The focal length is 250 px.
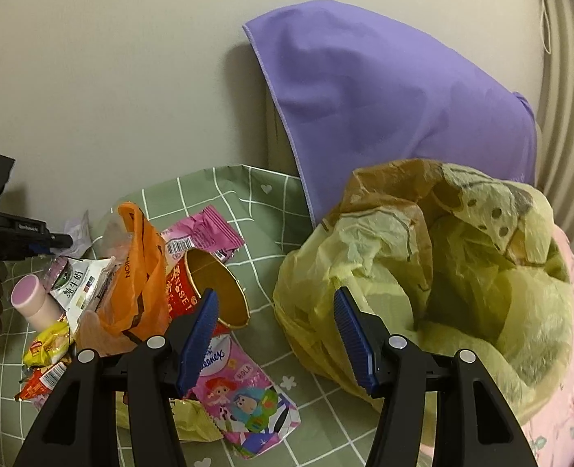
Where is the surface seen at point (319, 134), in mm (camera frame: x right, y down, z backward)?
(36, -106, -254)

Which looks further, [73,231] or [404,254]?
[73,231]

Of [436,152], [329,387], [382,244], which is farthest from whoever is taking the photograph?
[436,152]

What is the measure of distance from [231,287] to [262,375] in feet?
0.262

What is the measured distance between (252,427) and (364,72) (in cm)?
34.0

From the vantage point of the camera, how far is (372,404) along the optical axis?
15.0 centimetres

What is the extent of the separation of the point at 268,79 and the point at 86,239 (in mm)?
290

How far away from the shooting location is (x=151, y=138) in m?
0.252

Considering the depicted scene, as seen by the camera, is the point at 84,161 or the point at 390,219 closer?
the point at 390,219

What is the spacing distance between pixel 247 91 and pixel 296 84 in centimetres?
7.2

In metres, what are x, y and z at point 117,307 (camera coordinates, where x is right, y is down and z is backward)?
(-0.101, 0.045, -0.121)

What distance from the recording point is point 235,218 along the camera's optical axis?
0.264 metres

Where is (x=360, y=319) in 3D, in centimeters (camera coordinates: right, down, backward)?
(2.9, 3.4, -9.2)

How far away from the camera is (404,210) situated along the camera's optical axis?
0.483 feet

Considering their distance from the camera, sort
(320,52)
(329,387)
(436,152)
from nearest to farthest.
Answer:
(329,387) < (320,52) < (436,152)

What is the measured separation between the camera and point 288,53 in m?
0.216

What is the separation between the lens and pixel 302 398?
6.87 inches

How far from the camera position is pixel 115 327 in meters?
0.105

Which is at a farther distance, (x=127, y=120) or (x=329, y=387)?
(x=127, y=120)

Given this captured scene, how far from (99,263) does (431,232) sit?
0.292 meters

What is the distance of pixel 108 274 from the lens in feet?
0.569

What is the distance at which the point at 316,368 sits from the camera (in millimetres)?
170

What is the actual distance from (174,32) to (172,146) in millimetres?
143
